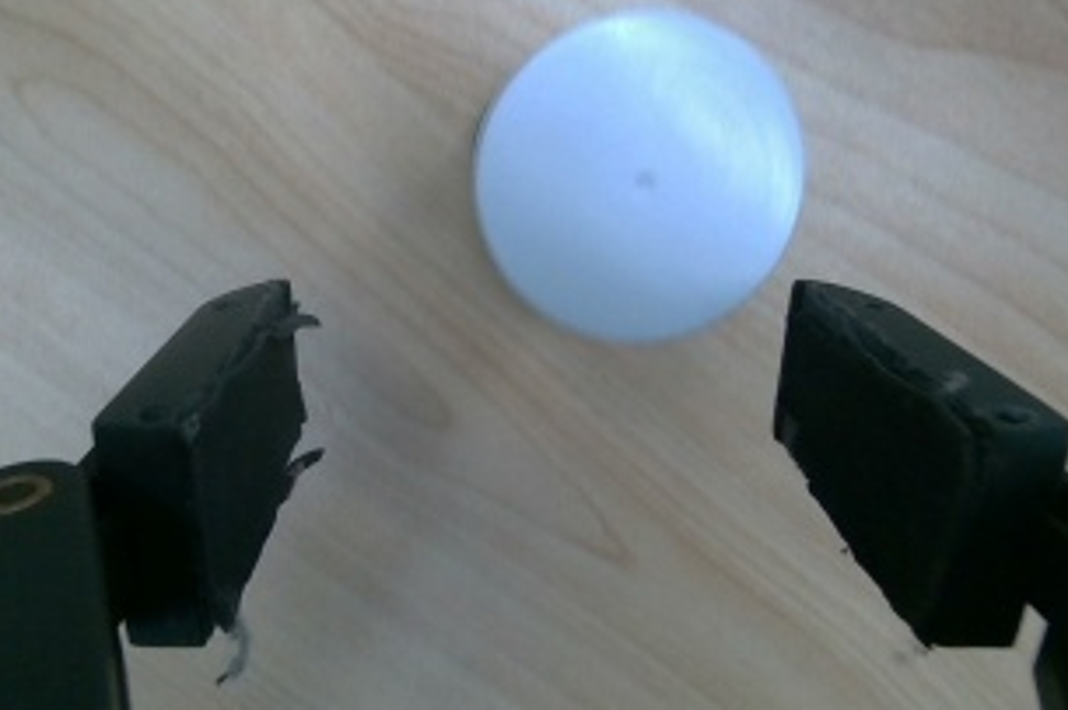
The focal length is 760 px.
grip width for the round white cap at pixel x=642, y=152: 0.039m.
